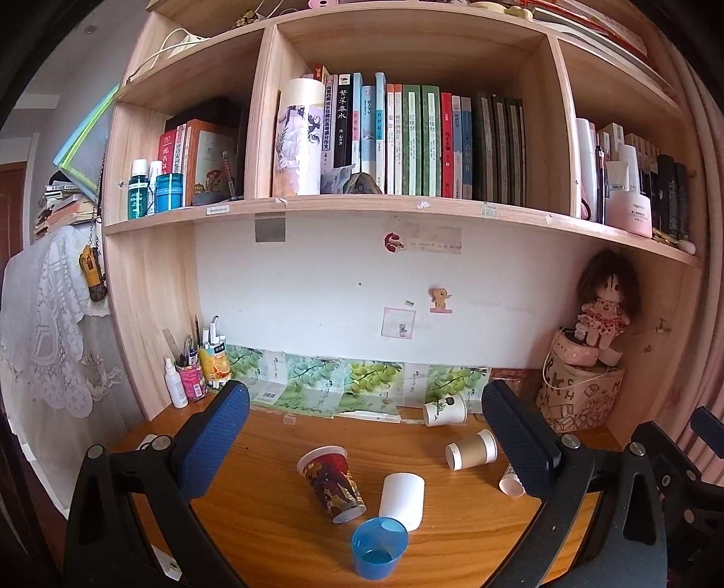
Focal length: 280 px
Operator: Of the two, the white leaf-print cup at [445, 410] and the red patterned cup at [333, 481], which one is farther back?
Robot: Ranking the white leaf-print cup at [445, 410] and the red patterned cup at [333, 481] by depth, the farther comes out as the white leaf-print cup.
Operator: Let me know the depth of the brown paper cup at [471, 449].
Robot: The distance from the camera to the brown paper cup at [471, 449] is 424 millimetres.
Operator: between the bookshelf at [407, 199] and the patterned box at [584, 398] which is further from camera
Robot: Between the bookshelf at [407, 199] and the patterned box at [584, 398], the greater distance from the camera belongs to the patterned box.
Operator: Depth reading at the spot at [545, 149]?
Robot: The photo places the spot at [545, 149] at a depth of 282 millimetres.
Operator: Find the distance between the wooden desk at [281, 516] and the camera.
Robot: Along the camera's viewing axis, the wooden desk at [281, 516] is 331 millimetres out.
Operator: how far is the white leaf-print cup at [445, 410] from the spot at [445, 154] in real life
Robot: The direct distance between the spot at [445, 154] and the white leaf-print cup at [445, 410] works out to 494 millimetres.
Operator: camera to the spot at [445, 154] distance pls
Robot: The spot at [445, 154] has a depth from the camera of 380 millimetres.
